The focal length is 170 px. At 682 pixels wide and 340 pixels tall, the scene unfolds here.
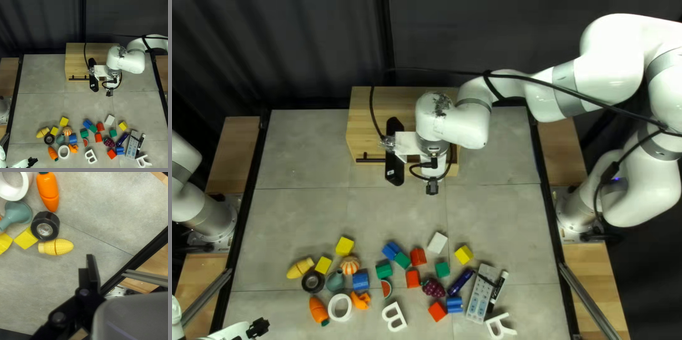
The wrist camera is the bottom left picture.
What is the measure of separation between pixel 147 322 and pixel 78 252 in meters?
0.355

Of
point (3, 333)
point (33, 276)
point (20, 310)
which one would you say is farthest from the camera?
point (3, 333)

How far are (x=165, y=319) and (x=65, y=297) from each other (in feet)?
1.685

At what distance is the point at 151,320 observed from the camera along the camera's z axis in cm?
7.0

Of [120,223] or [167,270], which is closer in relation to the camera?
[120,223]

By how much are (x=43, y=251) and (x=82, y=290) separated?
0.947ft

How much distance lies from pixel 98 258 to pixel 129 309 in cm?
35.8

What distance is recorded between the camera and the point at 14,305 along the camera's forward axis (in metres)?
0.607

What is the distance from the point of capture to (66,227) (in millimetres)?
370

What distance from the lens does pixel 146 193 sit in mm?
315

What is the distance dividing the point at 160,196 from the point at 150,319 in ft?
1.009

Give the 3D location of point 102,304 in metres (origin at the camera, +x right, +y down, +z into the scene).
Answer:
(0.009, 0.024, 0.083)

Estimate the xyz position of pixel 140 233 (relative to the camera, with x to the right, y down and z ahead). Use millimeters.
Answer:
(126, -51, 376)

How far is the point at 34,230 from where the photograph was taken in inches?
13.33

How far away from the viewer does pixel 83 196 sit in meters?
0.322

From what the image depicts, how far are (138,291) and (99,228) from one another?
0.856 feet

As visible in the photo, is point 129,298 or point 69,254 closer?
point 129,298

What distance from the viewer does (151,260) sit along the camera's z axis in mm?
428

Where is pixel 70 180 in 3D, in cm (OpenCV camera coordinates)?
(-2.5, -13.5, 30.2)

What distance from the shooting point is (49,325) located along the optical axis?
3.65 inches

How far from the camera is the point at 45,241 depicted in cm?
37.0

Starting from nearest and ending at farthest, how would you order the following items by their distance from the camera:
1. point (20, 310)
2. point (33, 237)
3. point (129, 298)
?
point (129, 298)
point (33, 237)
point (20, 310)

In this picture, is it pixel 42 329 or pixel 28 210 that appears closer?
pixel 42 329
